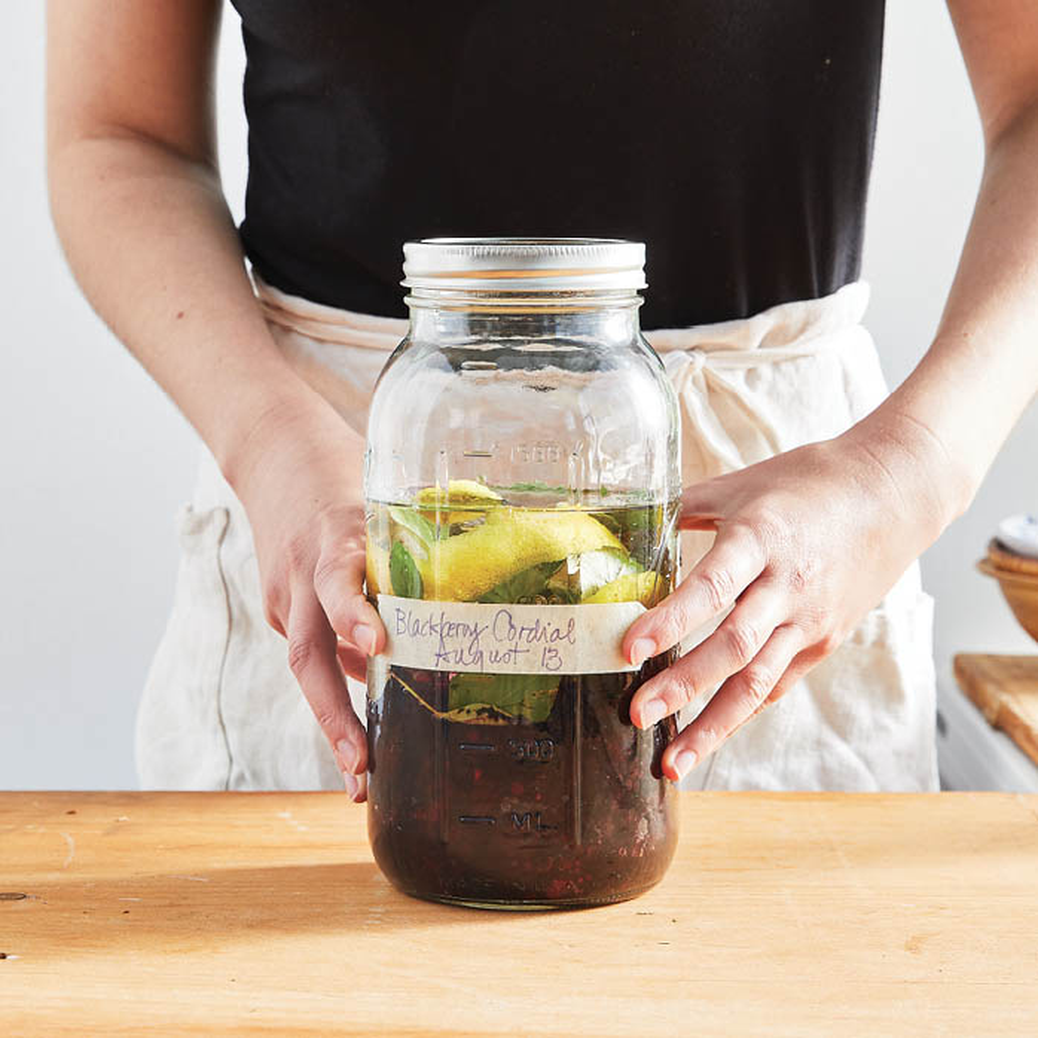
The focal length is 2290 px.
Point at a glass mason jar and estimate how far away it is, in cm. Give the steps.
Position in the image: (521, 577)
Opposite edges: (515, 904), (521, 238)
Size in pixels = sqrt((521 - 515)^2 + (904 - 238)^2) = 666 px
Physical size: about 23.5 cm
Distance from the camera = focal length * physical size / size in pixels = 2290 * 23.5 / 666 = 80.8 cm
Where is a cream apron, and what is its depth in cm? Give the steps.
Position in the image: (726, 432)
Opposite edges: (167, 628), (916, 568)
Size in pixels = sqrt((916 - 167)^2 + (628 - 568)^2) = 751 px
Physical size: about 36.8 cm
Distance from the camera = focal length * physical size / size in pixels = 2290 * 36.8 / 751 = 112.2 cm
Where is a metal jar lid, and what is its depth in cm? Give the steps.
Position in the image: (524, 265)
Opposite edges: (405, 262), (643, 265)
Size in pixels = sqrt((643 - 405)^2 + (265 - 262)^2) = 238 px
Physical size: about 8.2 cm
Distance from the camera = focal length * physical size / size in pixels = 2290 * 8.2 / 238 = 78.9 cm
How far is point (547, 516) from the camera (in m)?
0.783
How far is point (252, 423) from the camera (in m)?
0.962
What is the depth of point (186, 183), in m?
1.121
